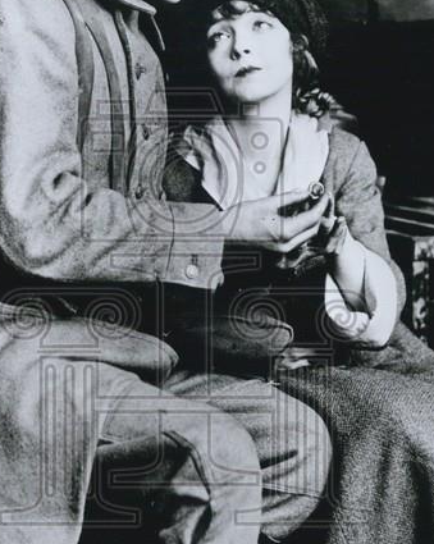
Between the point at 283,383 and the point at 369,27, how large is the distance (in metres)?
0.68

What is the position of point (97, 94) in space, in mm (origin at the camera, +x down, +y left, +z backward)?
(-283, 190, -2529)

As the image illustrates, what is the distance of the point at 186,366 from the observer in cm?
255

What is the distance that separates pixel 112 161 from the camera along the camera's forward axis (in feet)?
8.34

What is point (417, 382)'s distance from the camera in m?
2.60

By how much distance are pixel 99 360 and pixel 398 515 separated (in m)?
0.55

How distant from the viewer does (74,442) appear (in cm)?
245

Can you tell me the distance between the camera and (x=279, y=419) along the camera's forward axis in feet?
8.32

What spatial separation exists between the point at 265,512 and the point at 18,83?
779 mm

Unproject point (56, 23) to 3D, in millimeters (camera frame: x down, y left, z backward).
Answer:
(-388, 250, -2482)

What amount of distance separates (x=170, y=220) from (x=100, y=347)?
0.75 ft

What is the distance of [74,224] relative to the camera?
2435 millimetres

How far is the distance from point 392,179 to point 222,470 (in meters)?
0.64

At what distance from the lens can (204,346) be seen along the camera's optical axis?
2562 millimetres

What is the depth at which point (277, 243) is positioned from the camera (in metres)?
2.53

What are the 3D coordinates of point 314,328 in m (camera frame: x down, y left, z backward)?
(0.09, -0.16, -2.59)

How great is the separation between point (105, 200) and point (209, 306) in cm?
25

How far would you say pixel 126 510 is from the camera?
2.48 m
